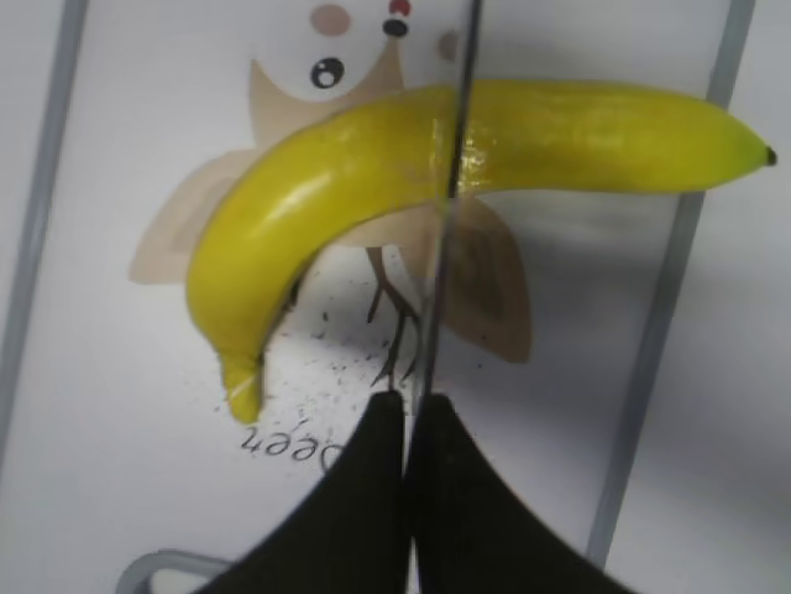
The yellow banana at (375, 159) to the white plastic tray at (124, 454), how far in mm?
151 mm
